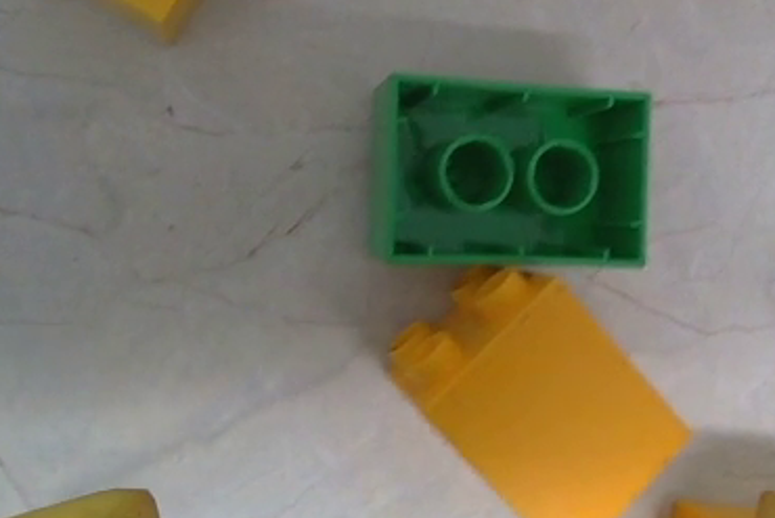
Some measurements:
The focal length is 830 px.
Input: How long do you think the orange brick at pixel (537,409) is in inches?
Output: Around 1.8 in.
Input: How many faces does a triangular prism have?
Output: A triangular prism has five faces.
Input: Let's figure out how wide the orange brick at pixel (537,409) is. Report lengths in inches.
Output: Around 1.2 in.
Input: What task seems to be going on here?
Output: Picking up toy bricks
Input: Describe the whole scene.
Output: A green toy brick lies upside down on a pale, veined surface, showing its hollow underside with two round tubes. Just below it is an orange brick lying on its side, with its studs pointing toward the upper left. Parts of other yellow or orange things show at the top left and in both bottom corners.
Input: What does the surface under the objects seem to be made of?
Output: It looks like pale marble or a marble-patterned material with thin veins.
